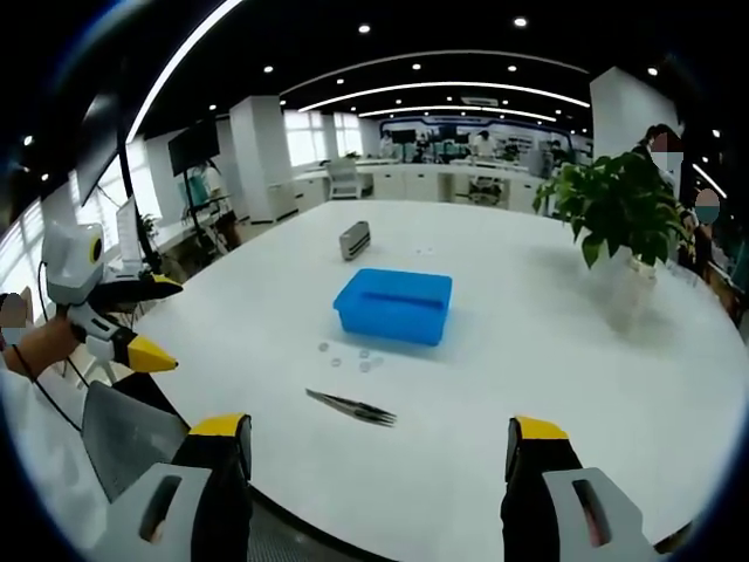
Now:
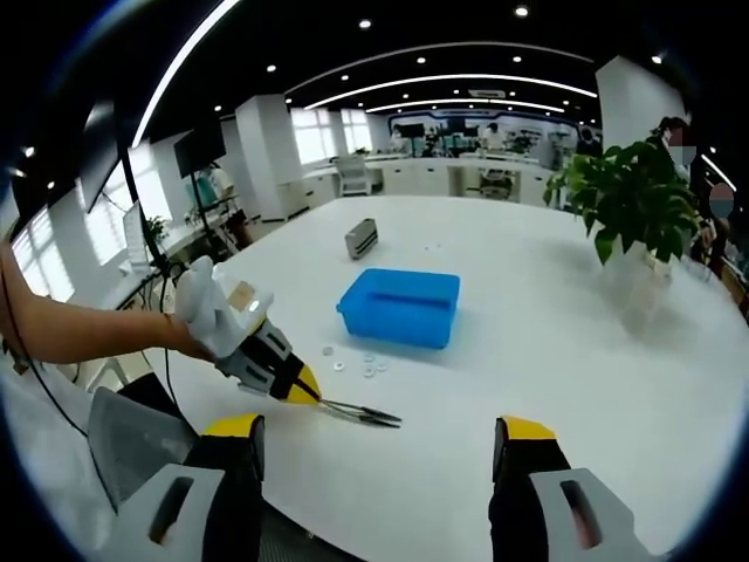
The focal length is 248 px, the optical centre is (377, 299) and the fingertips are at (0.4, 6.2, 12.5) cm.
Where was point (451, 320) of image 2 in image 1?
[443, 319]
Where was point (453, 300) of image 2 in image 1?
[446, 300]
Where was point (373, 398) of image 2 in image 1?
[368, 394]
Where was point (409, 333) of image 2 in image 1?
[402, 330]
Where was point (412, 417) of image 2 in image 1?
[407, 412]
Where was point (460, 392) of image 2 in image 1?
[454, 388]
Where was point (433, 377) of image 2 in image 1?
[427, 373]
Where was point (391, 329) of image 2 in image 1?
[386, 326]
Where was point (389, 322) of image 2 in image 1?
[384, 319]
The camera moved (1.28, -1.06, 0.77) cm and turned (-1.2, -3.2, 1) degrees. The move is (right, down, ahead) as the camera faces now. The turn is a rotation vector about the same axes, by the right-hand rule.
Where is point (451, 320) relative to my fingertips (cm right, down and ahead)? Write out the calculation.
In image 1: (443, 319)
Lens distortion: small
Without the rotation = (443, 319) rotated by (1.2, 3.2, -1) degrees = (458, 313)
Shift in x = 458 - 451 = 7 px, too small to triangulate
Depth by eye ≈ 29.8 cm
Right of the camera ≈ 9.1 cm
Down from the camera ≈ 2.6 cm
From the fingertips = (right, down, depth) - fingertips = (9.1, 2.6, 29.8) - (0.4, 6.2, 12.5) = (8.7, -3.6, 17.3) cm
Between the fingers? no
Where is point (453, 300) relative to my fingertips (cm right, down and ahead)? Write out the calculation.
In image 1: (446, 300)
Lens distortion: small
Without the rotation = (446, 300) rotated by (1.2, 3.2, -1) degrees = (461, 293)
Shift in x = 461 - 453 = 8 px, too small to triangulate
Depth by eye ≈ 33.4 cm
Right of the camera ≈ 10.6 cm
Down from the camera ≈ 0.1 cm
From the fingertips = (right, down, depth) - fingertips = (10.6, 0.1, 33.4) - (0.4, 6.2, 12.5) = (10.2, -6.1, 20.9) cm
Between the fingers? no
